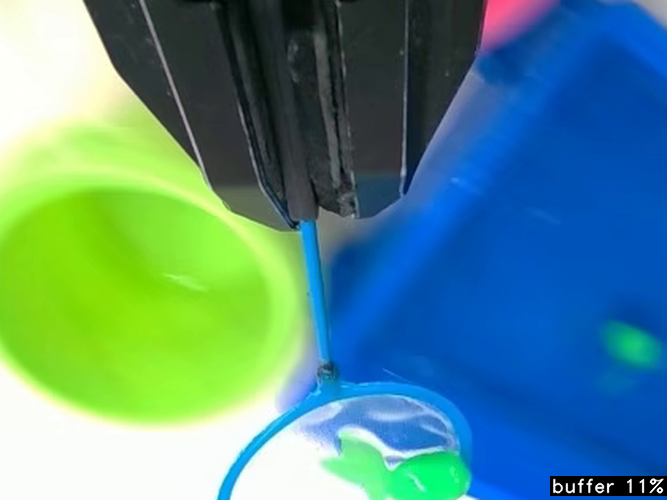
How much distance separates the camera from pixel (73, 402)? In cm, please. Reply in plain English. Approximately 22.9 cm.
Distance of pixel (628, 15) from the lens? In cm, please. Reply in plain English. It's about 17.7 cm away.
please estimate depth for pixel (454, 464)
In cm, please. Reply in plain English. 19.2 cm, roughly.
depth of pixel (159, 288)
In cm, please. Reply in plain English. The depth is 27.3 cm.
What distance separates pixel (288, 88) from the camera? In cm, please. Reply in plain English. The camera is 6.6 cm from pixel (288, 88).
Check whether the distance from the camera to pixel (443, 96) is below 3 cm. no
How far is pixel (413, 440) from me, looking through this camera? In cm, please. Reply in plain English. Close to 18.8 cm.
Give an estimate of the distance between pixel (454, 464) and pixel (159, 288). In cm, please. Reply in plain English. ~14.8 cm
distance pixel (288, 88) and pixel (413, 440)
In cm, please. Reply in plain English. Best guess: 14.7 cm.
